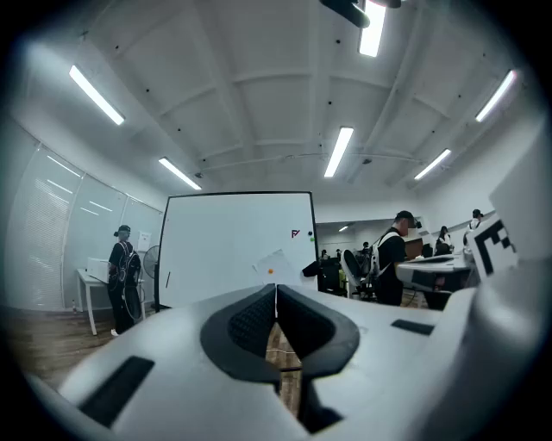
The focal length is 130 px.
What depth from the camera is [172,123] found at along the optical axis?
2.078m

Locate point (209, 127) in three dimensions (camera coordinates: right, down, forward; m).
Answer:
(-1.548, -2.143, 2.447)

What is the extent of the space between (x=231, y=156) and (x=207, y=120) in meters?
1.279

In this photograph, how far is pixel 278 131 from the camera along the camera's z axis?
2.736 m

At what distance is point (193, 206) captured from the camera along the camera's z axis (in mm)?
957

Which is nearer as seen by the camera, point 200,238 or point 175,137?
point 200,238

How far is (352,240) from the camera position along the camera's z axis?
4.597 metres

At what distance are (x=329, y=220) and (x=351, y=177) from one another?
162.1 centimetres

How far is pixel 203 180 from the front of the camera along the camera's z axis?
13.228ft

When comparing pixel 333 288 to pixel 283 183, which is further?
pixel 283 183

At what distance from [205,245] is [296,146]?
333.8cm

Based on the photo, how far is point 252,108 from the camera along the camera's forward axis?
216.1 centimetres

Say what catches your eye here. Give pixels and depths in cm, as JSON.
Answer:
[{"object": "paper", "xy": [274, 263], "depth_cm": 85.6}]

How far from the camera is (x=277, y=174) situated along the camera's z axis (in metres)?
4.319

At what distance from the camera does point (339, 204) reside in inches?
169.96

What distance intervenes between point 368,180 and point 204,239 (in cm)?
524.8

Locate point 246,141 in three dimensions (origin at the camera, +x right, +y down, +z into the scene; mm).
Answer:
(-751, -1985, 2951)

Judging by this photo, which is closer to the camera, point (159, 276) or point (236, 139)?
point (159, 276)
